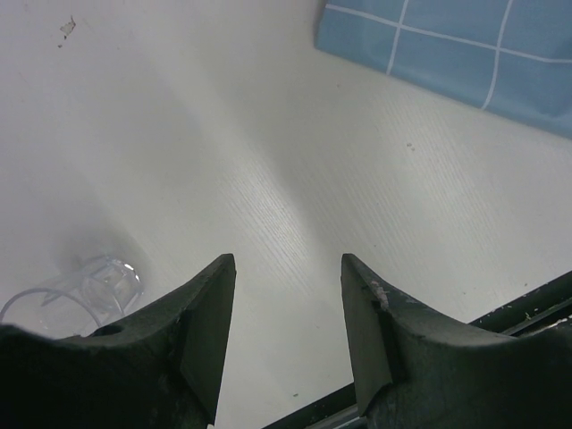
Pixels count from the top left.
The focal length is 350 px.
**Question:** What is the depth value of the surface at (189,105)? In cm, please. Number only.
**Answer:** 30.6

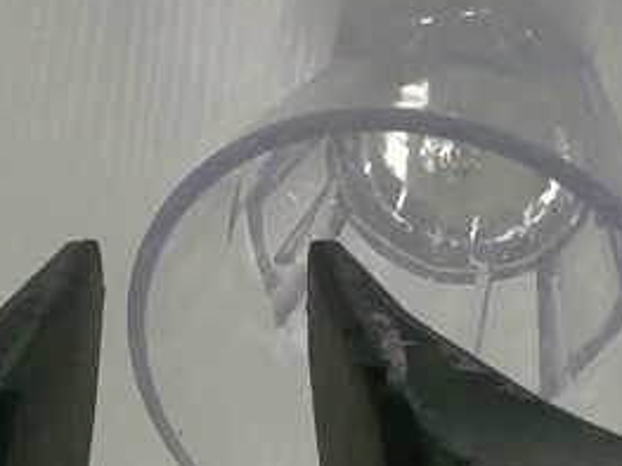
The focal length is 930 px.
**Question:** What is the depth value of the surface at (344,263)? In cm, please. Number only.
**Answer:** 13.2

